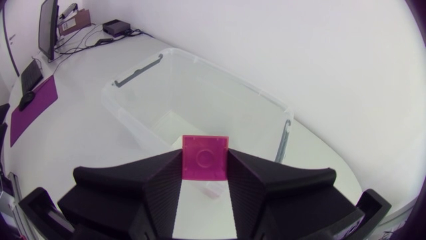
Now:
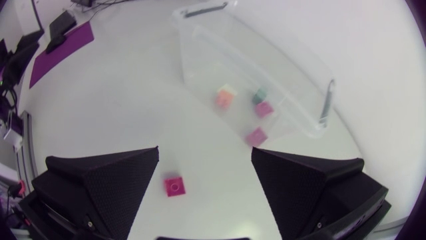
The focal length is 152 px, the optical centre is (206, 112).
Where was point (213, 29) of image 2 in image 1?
[155, 85]
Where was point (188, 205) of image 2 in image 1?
out of view
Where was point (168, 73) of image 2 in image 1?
[123, 134]
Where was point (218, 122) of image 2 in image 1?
hidden
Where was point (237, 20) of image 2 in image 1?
[178, 69]
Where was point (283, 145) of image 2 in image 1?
hidden
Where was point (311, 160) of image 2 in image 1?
on the gripper
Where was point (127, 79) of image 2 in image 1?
[89, 143]
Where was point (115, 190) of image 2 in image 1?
on the gripper
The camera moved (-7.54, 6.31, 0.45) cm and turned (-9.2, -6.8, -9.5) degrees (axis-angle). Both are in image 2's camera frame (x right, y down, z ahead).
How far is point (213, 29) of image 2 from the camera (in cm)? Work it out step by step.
Match in image 1: (155, 85)
Lens distortion: too large to triangulate
Depth by eye ≈ 30.5 cm
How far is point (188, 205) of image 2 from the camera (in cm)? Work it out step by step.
Match in image 1: out of view, so can't triangulate
Depth by eye ≈ 23.1 cm
